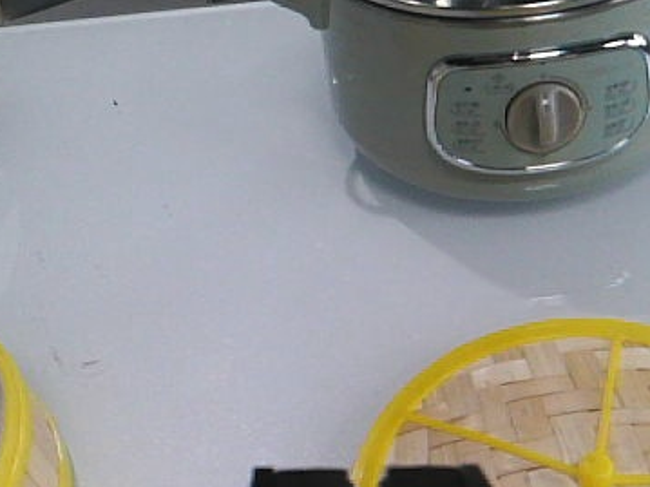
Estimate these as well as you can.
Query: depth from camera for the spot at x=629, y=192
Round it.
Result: 56 centimetres from the camera.
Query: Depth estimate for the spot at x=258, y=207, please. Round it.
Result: Close to 61 centimetres.
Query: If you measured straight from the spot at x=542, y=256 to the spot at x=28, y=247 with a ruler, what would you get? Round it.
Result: I get 34 centimetres.
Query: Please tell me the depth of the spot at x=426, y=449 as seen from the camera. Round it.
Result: About 42 centimetres.
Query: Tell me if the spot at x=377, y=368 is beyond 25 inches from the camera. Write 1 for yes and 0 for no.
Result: 0
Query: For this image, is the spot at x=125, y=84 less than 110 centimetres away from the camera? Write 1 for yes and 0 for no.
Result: 1
